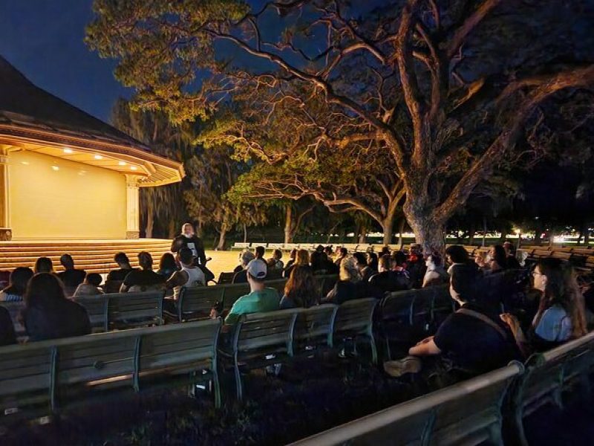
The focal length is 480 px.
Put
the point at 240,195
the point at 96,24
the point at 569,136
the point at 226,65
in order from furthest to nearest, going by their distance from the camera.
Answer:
the point at 240,195 > the point at 569,136 > the point at 226,65 > the point at 96,24

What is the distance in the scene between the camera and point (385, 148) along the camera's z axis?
20.4 m

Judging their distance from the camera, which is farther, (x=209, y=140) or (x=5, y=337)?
(x=209, y=140)

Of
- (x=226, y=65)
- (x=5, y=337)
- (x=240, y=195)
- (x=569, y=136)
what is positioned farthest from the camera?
(x=240, y=195)

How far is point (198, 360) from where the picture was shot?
401cm

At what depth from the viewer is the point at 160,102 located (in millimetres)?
14234

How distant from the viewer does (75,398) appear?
3.39 meters

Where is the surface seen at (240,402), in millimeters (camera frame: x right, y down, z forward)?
(-473, 1512, 4070)

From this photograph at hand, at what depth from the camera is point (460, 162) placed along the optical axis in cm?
2059

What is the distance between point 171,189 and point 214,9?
79.1 ft

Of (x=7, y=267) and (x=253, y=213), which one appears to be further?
(x=253, y=213)

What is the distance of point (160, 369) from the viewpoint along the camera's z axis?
150 inches

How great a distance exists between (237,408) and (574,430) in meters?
2.59

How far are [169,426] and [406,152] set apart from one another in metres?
10.3

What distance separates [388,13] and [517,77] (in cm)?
445

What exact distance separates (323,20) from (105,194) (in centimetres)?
1306

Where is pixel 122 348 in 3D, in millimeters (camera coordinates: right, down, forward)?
(-1295, 936, 3588)

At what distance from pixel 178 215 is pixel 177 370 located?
104 feet

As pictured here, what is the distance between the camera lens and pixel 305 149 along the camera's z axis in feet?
56.2

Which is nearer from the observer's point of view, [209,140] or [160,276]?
[160,276]

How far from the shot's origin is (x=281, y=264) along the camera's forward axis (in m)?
10.0

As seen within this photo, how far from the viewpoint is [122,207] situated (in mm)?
22641

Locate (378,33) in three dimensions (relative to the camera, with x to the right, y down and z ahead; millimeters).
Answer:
(2448, -5712, 14531)
